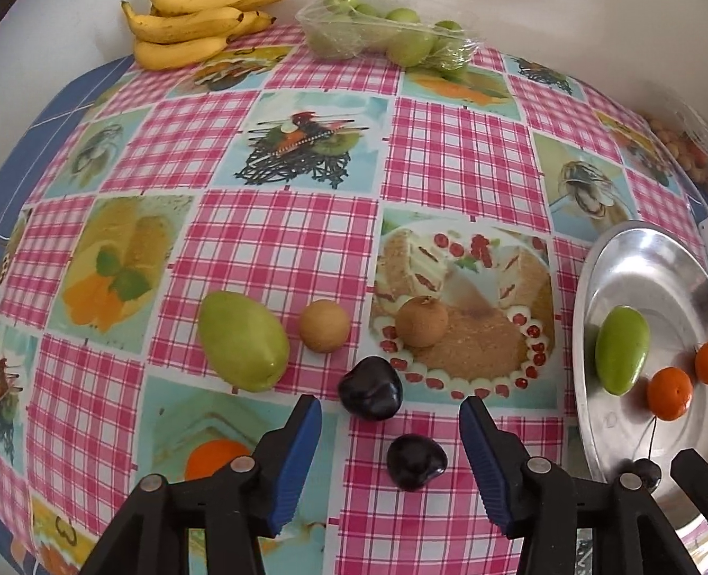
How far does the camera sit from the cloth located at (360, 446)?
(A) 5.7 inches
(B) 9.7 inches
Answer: (A)
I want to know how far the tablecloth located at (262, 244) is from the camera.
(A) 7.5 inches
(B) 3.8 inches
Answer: (A)
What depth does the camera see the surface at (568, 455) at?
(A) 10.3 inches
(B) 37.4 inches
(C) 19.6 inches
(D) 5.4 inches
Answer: (D)
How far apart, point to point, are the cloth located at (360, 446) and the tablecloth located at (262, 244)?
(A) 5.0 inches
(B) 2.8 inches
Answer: (A)
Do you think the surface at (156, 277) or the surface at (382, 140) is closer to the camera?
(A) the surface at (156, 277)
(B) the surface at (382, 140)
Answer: (A)
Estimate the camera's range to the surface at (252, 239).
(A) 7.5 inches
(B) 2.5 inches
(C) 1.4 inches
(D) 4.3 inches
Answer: (A)
